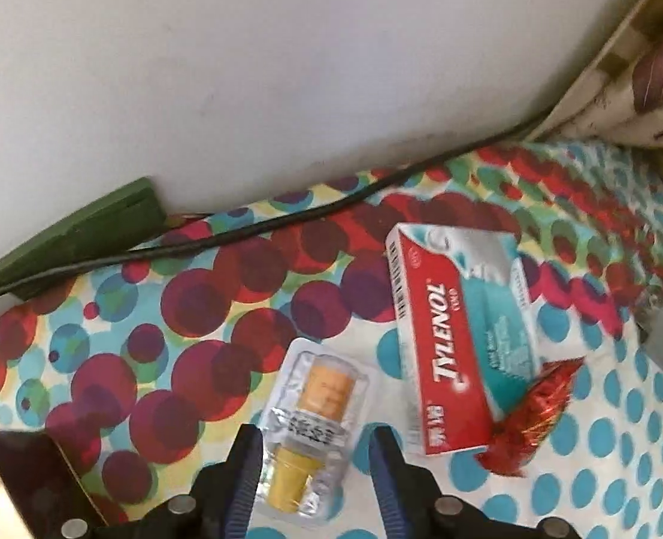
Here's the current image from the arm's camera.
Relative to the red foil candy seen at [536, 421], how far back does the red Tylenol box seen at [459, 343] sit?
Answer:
33 millimetres.
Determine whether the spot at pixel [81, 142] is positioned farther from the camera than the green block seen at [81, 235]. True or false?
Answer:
false
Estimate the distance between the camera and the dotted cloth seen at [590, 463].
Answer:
Estimated at 155 millimetres.
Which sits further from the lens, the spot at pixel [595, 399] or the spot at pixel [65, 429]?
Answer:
The spot at pixel [595, 399], it's more distant.
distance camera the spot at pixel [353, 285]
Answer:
Estimated at 176 millimetres.
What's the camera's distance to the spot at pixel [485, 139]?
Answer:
Somewhere near 236 millimetres.
